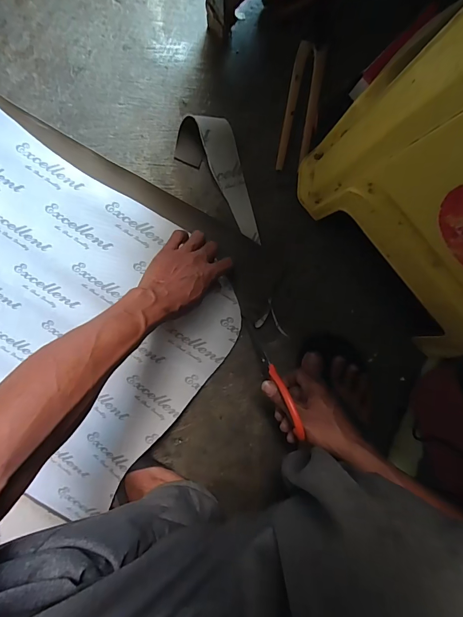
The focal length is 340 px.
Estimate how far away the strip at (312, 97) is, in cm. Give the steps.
Edge pixels: (304, 40), (281, 170)
Physical span: about 19.3 cm
Span in pixels = sqrt((304 - 281)^2 + (170 - 40)^2) = 132 px
Distance = focal length * physical span / span in pixels = 340 * 19.3 / 132 = 49.7 cm
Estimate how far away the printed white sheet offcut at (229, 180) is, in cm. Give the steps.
Edge pixels: (224, 118), (256, 243)
Physical span: about 19.3 cm
Span in pixels = sqrt((256 - 224)^2 + (243 - 118)^2) = 129 px
Distance = focal length * physical span / span in pixels = 340 * 19.3 / 129 = 50.9 cm
